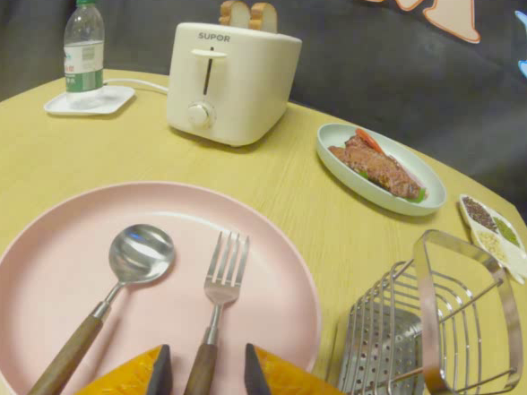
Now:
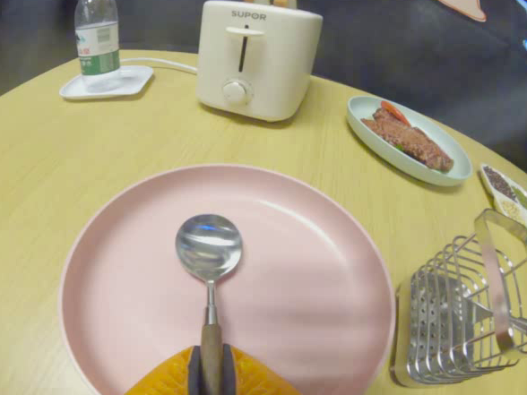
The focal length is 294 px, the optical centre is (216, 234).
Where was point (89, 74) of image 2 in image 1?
[73, 92]
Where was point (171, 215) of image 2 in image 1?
[112, 224]
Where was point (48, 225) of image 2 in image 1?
[5, 226]
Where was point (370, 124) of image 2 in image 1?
[337, 151]
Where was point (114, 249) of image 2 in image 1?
[51, 252]
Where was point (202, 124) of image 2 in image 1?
[166, 146]
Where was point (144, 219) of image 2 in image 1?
[84, 228]
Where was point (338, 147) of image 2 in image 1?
[300, 173]
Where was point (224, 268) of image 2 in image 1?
[149, 276]
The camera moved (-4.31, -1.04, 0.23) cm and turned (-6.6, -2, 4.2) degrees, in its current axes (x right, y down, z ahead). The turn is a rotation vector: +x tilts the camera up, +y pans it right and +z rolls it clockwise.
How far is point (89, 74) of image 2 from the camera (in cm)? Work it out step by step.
Match in image 1: (73, 92)
Lens distortion: too large to triangulate
Depth ≈ 34.1 cm
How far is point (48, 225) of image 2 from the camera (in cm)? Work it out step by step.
Match in image 1: (5, 226)
Lens distortion: too large to triangulate
Depth ≈ 21.5 cm
